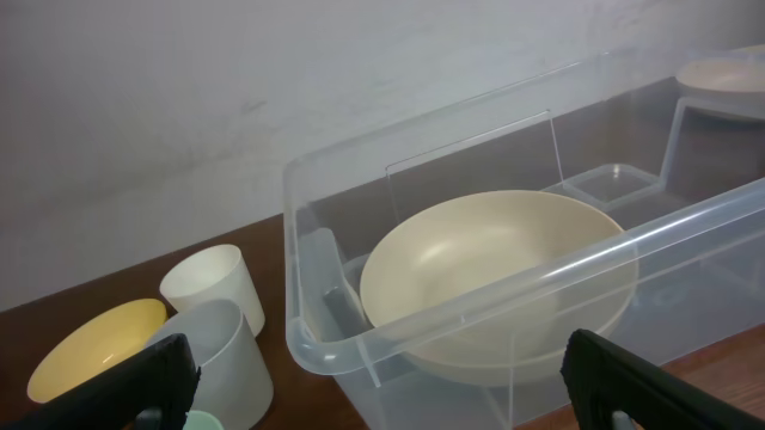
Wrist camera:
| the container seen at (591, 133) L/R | Right |
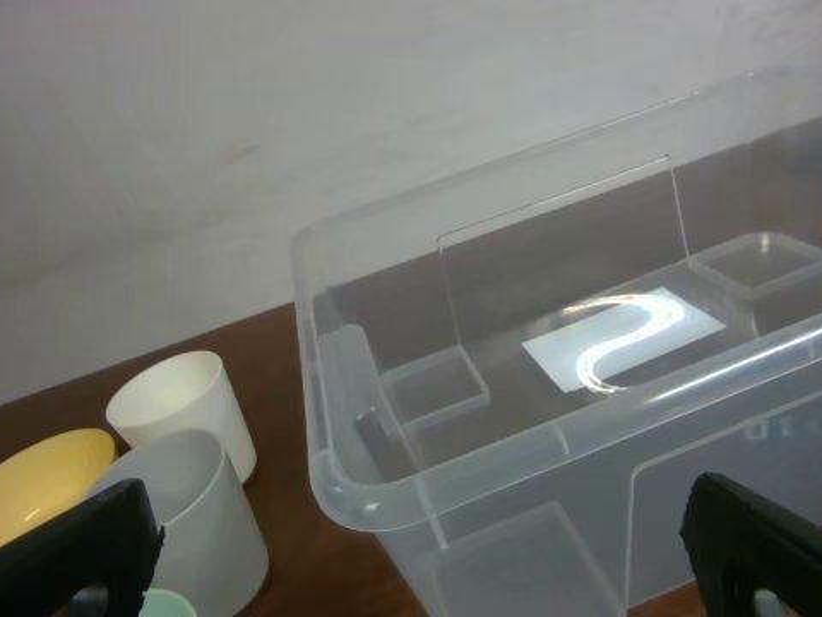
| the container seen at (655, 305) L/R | Right |
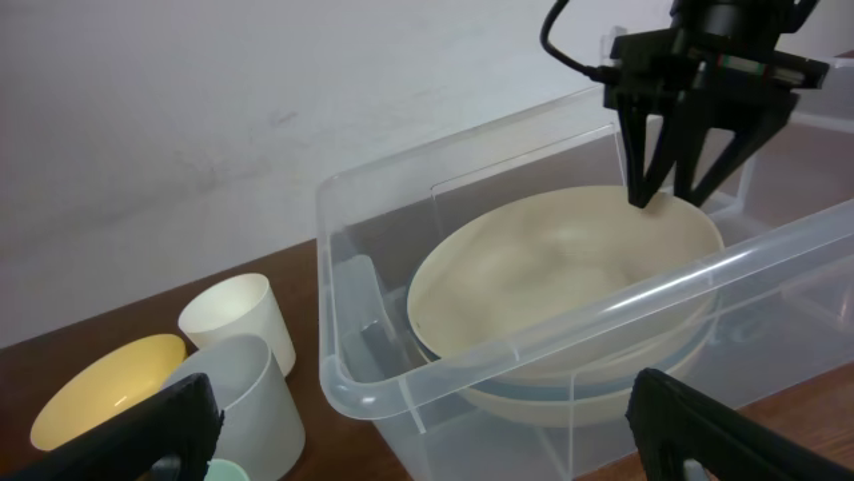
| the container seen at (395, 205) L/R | Left |
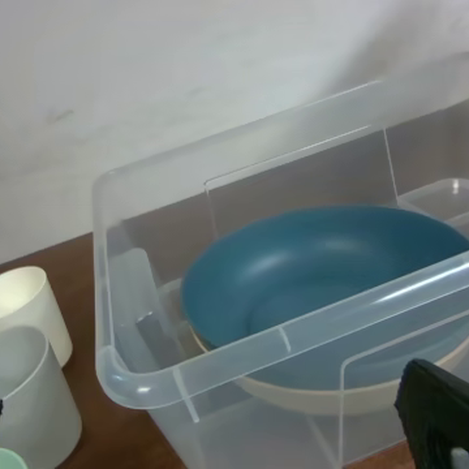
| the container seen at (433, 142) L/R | Right |
